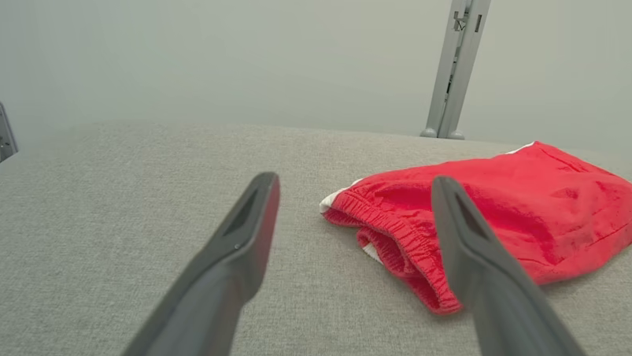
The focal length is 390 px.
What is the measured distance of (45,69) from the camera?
2.765 ft

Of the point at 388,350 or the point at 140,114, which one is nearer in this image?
the point at 388,350

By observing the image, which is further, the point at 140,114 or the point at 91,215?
the point at 140,114

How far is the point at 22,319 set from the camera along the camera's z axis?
0.800 ft

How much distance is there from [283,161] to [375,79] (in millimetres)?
481

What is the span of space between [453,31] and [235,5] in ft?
1.464

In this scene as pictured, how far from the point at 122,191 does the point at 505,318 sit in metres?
0.362

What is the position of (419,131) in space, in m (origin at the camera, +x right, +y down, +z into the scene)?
(0.243, -0.109, 0.887)

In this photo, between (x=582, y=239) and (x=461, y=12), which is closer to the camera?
(x=582, y=239)

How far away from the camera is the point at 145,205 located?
0.344 meters

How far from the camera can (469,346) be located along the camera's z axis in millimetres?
237

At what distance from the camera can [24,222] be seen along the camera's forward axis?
32.2 centimetres

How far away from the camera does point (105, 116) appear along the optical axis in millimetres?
895

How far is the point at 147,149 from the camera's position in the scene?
43.5 cm

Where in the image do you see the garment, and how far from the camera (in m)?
(548, 212), 0.271 m

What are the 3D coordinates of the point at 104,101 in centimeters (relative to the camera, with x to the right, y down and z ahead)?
(-46.9, -17.0, 87.6)

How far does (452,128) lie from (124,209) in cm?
73.6

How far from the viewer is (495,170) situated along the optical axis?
1.179 feet
